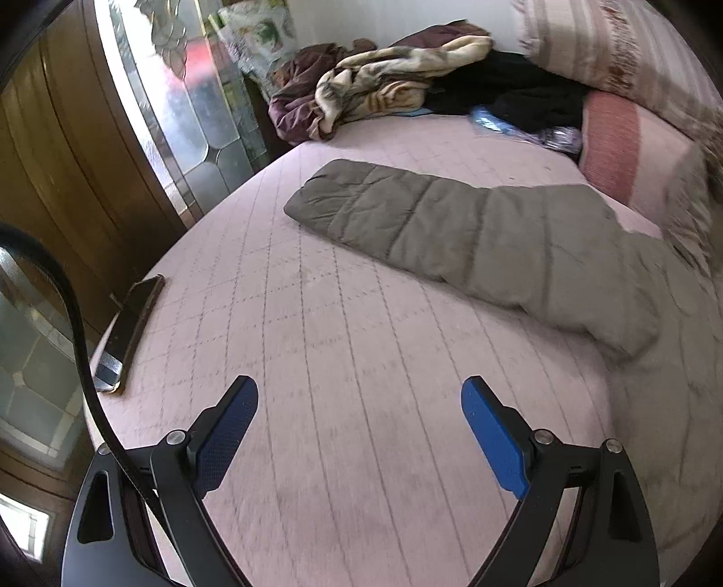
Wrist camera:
The point at (273, 304) is how far from the camera in centimetres? Use a full sentence. Answer: The point at (273, 304) has a depth from the camera of 24.0 centimeters.
How far is the point at (293, 332) located from the dark phone @ (132, 324) in centimetres? Use a full sentence. Answer: The direct distance between the point at (293, 332) and the dark phone @ (132, 324) works out to 20.9 centimeters.
whats closer to the camera the point at (293, 332) or the point at (518, 385)
Use a full sentence. Answer: Of the point at (293, 332) and the point at (518, 385), the shallower in depth is the point at (518, 385).
Which of the point at (330, 116) and the dark phone @ (132, 324) is at the front, depth-wise? Use a full sentence. Answer: Between the point at (330, 116) and the dark phone @ (132, 324), the lens is nearest to the dark phone @ (132, 324).
what is distance of the point at (512, 140) to the camera
Measure in centimetres. Use a full sentence. Answer: The point at (512, 140) lies at roughly 38.6 centimeters from the camera.
Tell me which of the point at (463, 91) and the point at (241, 166) sits nearer to the lens. Use a full sentence. Answer: Of the point at (463, 91) and the point at (241, 166), the camera is closer to the point at (463, 91).
